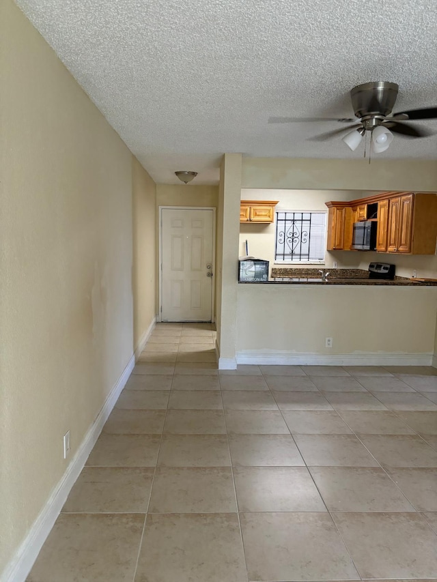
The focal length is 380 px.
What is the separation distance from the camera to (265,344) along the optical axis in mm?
4559

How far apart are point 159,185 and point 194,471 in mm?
4989

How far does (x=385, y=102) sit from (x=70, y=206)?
1.94m

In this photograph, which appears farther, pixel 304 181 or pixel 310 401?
pixel 304 181

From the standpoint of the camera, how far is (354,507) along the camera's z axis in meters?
2.11

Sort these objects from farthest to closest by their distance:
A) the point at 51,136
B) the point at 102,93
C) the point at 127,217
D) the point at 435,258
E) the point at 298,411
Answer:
the point at 435,258 > the point at 127,217 > the point at 298,411 > the point at 102,93 > the point at 51,136

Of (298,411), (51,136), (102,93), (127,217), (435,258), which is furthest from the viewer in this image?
(435,258)

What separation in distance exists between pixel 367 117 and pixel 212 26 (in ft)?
3.79

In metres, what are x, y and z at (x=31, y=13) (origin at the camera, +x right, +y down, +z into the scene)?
(-0.77, -1.15, 1.57)

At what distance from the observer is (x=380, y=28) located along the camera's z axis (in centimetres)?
166

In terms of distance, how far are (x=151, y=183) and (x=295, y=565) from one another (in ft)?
17.3

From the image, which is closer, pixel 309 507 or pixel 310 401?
pixel 309 507

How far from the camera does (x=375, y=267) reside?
628cm

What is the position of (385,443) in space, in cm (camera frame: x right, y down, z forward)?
(123, 112, 280)

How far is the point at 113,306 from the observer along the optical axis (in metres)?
3.35

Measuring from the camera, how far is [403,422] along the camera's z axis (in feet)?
10.3

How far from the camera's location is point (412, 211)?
190 inches

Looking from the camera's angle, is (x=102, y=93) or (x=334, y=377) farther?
(x=334, y=377)

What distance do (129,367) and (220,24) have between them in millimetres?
3290

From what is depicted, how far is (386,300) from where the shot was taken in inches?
180

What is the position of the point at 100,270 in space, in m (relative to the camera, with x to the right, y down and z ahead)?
(-0.89, -0.15, 2.86)

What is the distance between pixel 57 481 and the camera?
201 centimetres

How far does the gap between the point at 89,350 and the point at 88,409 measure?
404mm
